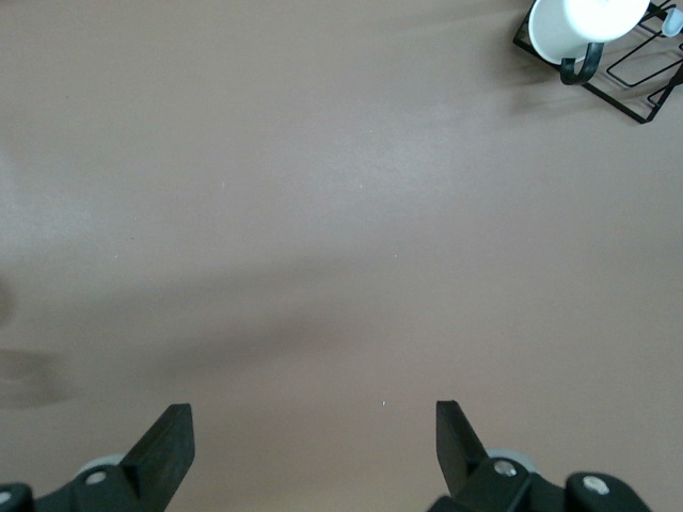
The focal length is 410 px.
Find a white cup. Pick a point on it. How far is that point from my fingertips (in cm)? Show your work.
Where the fingertips would meet: at (316, 408), depth ≈ 16.4 cm
White cup: at (562, 26), depth ≈ 44.1 cm
Forward = object depth − fingertip depth = 44.1 − 16.4 = 27.7 cm
Right of the fingertips ≈ 24.7 cm
Down from the fingertips ≈ -31.0 cm
Distance = √(forward² + right² + down²) = √(27.7² + 24.7² + (-31.0)²) = 48.4 cm
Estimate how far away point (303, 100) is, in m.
0.565
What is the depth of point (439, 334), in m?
0.611
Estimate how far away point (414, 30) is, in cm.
55.4
